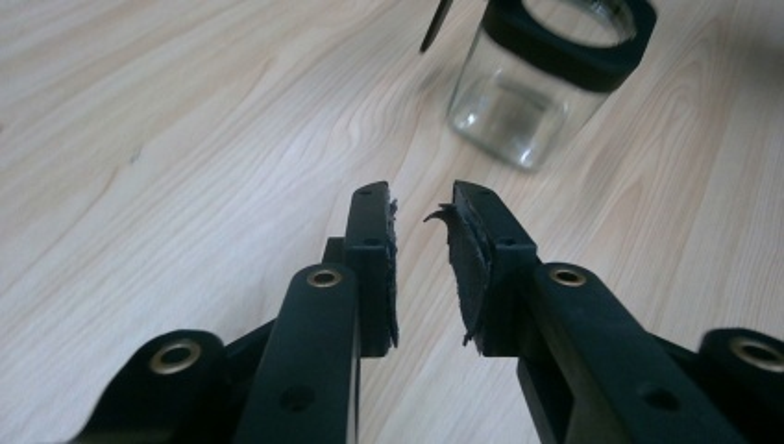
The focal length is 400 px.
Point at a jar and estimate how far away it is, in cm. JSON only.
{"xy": [557, 50], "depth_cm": 17.6}
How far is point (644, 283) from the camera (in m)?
0.220
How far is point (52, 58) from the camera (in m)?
0.232
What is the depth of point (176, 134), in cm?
22.1
